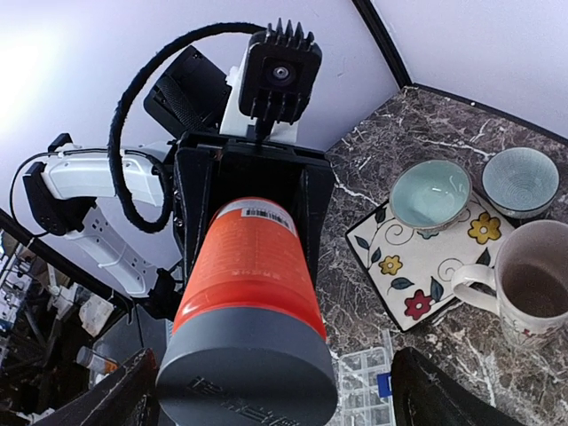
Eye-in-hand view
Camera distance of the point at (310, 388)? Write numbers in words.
seven centimetres
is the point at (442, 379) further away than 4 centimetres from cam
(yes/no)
yes
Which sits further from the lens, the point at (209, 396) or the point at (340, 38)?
the point at (340, 38)
